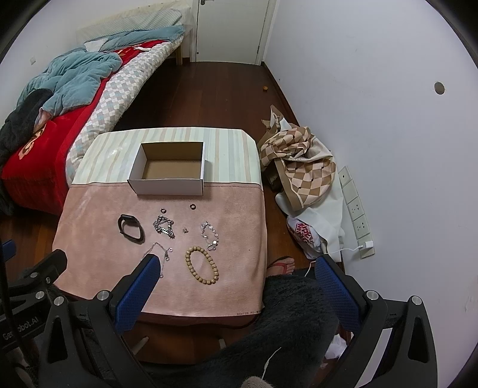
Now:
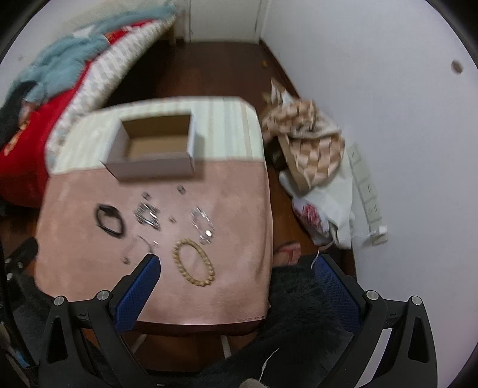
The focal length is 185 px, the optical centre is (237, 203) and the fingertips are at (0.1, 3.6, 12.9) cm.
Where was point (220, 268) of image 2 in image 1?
[223, 270]
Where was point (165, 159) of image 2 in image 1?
[181, 181]
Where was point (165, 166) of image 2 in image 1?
[180, 186]
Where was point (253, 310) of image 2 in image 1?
[249, 306]
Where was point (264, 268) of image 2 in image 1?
[259, 272]
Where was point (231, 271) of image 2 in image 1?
[231, 273]
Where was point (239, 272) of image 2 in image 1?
[238, 274]
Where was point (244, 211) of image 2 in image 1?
[243, 225]
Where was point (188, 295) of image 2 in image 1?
[196, 292]
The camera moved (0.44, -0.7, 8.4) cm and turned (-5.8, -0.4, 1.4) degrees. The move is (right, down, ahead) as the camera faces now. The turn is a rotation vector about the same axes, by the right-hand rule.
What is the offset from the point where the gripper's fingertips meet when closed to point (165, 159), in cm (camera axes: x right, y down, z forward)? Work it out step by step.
Match in image 1: (181, 181)
Lens distortion: too large to triangulate
Depth by eye: about 29.9 cm
Right of the camera: about -12.6 cm
Down from the camera: about -7.7 cm
Offset = (right, down, depth) - fingertips = (-12.6, -7.7, 29.9) - (0.1, 3.6, 12.9) = (-12.7, -11.3, 17.0) cm
Between the fingers? no
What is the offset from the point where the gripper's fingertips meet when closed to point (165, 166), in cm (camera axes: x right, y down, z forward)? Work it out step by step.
Match in image 1: (180, 186)
Lens distortion: too large to triangulate
Depth by eye: about 32.0 cm
Right of the camera: about -13.4 cm
Down from the camera: about -6.8 cm
Offset = (right, down, depth) - fingertips = (-13.4, -6.8, 32.0) - (0.1, 3.6, 12.9) = (-13.5, -10.4, 19.1) cm
Between the fingers? no
